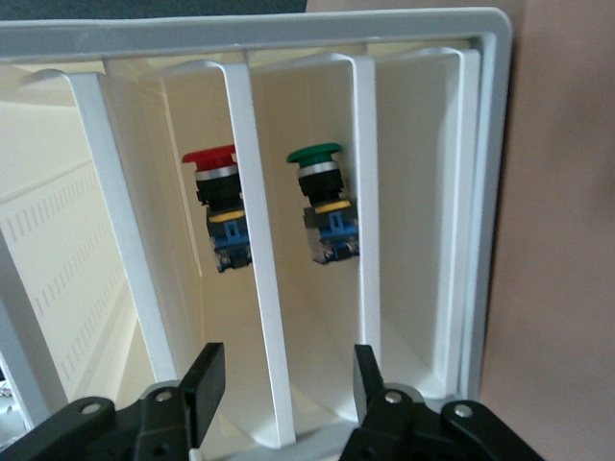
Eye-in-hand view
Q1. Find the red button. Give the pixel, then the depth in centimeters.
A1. (213, 206), 23.3 cm

